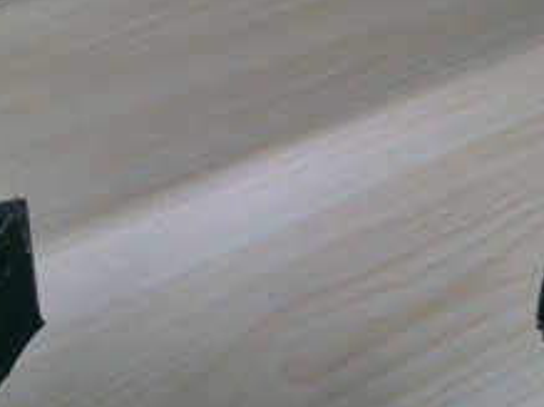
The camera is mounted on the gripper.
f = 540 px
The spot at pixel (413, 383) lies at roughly 13.5 centimetres from the camera.
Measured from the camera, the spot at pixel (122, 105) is 17.1 centimetres away.
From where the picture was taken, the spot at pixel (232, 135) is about 16.9 centimetres away.
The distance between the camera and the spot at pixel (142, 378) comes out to 12.8 centimetres.
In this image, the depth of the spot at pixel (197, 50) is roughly 18.7 centimetres.
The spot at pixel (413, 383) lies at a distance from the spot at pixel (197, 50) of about 12.6 centimetres.
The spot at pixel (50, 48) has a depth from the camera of 18.1 centimetres.
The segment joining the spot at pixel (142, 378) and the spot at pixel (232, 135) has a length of 7.8 centimetres.
